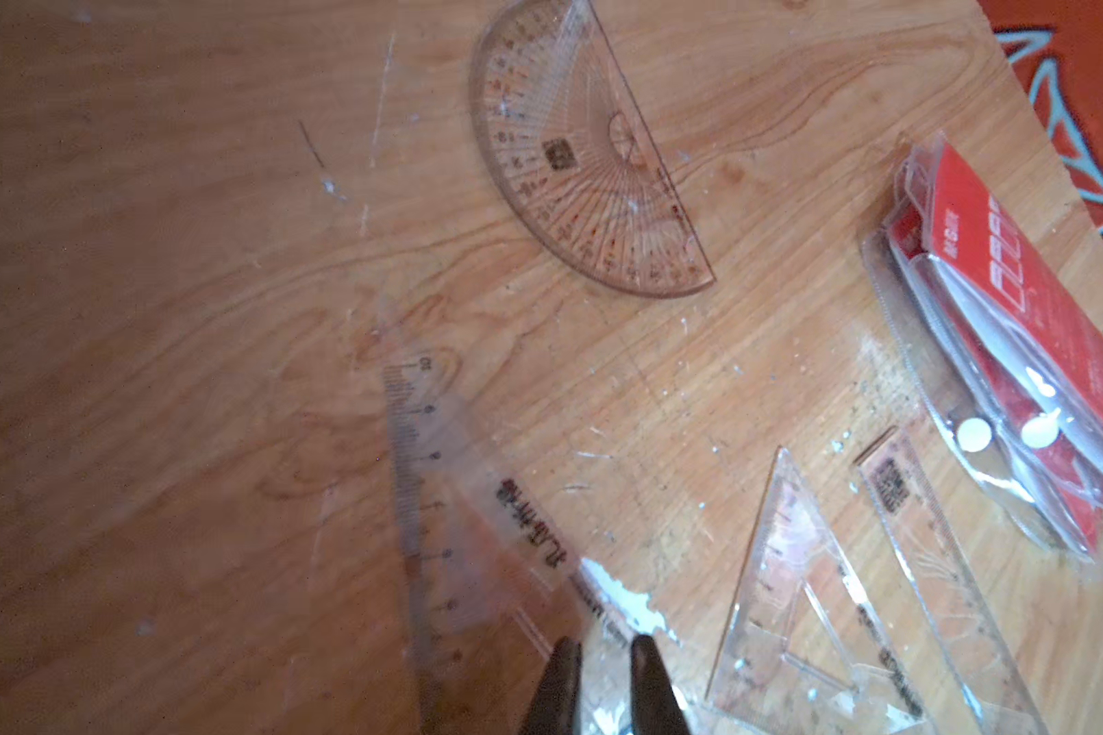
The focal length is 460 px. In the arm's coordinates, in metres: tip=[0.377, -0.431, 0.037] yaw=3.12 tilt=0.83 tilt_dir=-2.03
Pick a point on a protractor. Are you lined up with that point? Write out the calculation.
Protractor: at (577, 157)
Where the gripper would land if lowered vertically: (576, 642)
Gap right in the image ≈ -0.005 m
Gap up in the image ≈ 0.123 m
Image right, in the arm's axes = (cos(yaw), sin(yaw)) = (cos(3.12), sin(3.12)) = (-1.000, 0.022)
Image up, in the arm's axes = (-sin(yaw), cos(yaw)) = (-0.022, -1.000)
Move = gap right × image right + gap up × image up = -0.005 × (-1.000, 0.022) + 0.123 × (-0.022, -1.000) = (0.002, -0.123) m
New position = tip + move = (0.377, -0.431) + (0.002, -0.123) = (0.379, -0.554) m
Length of the move = √(0.002² + (-0.123)²) = 0.123 m
Lined up (within 0.02 m)? 0.123 ≥ 0.02, so no
